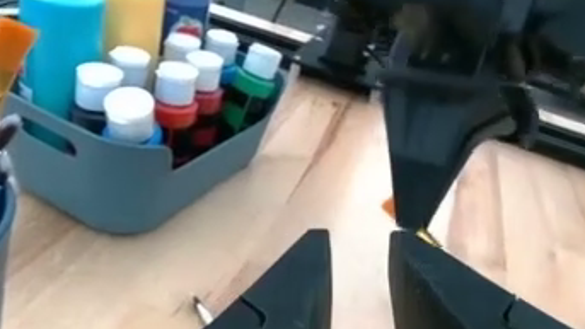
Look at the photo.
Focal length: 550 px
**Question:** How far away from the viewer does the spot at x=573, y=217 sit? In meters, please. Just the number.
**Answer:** 0.543

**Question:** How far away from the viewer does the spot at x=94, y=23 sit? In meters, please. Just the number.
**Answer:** 0.346

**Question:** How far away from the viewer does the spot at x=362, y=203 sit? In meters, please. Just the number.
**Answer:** 0.475

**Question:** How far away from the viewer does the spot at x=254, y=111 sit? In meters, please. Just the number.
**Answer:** 0.454

